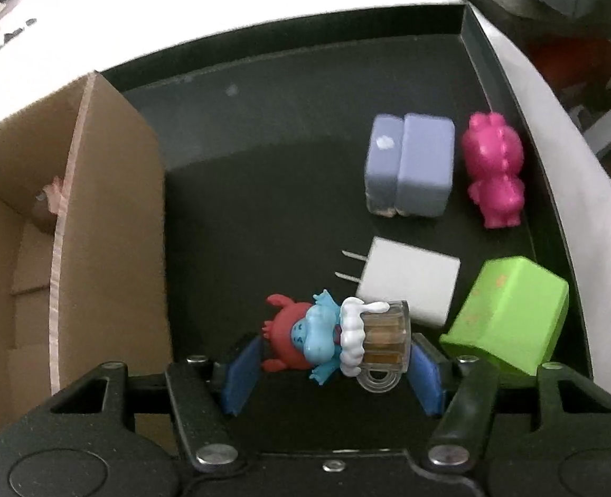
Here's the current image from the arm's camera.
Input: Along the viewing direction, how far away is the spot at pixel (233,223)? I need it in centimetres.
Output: 18.4 cm.
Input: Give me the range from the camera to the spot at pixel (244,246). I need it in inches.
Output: Approximately 7.1 in.
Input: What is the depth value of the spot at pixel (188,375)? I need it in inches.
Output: The depth is 3.5 in.
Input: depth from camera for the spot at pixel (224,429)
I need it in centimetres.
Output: Around 6.4 cm.
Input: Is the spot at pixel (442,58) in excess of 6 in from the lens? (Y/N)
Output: Y
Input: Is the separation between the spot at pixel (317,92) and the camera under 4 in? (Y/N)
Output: N
